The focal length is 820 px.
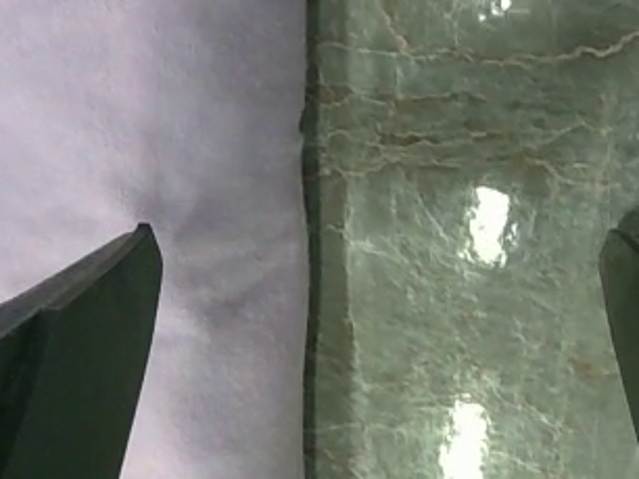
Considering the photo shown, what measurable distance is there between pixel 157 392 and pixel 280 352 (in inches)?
1.27

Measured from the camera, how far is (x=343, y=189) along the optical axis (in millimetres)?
177

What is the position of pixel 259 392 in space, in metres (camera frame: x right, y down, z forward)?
(-0.013, 0.035, 0.197)

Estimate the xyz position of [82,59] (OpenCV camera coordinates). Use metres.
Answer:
(-0.050, -0.038, 0.173)

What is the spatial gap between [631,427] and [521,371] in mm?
24

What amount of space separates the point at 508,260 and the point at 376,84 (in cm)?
4.4

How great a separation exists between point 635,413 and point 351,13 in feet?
0.29

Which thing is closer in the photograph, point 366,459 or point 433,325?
point 433,325

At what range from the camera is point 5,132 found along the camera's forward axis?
0.20 metres

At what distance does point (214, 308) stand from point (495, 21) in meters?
0.09

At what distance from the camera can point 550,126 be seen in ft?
0.48

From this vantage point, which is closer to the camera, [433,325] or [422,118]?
[422,118]

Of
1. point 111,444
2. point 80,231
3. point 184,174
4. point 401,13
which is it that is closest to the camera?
point 111,444

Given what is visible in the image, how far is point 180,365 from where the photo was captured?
197mm

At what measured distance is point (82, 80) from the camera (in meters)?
0.17

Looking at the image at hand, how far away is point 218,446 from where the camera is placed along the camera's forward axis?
203mm

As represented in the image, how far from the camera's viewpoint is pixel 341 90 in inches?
6.58

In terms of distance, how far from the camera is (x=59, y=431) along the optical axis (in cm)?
11.1

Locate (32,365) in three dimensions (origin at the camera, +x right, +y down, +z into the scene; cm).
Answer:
(-3.4, 1.5, 10.3)

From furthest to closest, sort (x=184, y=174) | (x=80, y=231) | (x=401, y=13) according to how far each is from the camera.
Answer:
(x=80, y=231)
(x=184, y=174)
(x=401, y=13)

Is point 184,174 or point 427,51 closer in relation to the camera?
point 427,51

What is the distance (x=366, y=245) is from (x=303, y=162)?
0.075 feet

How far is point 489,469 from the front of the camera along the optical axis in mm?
189
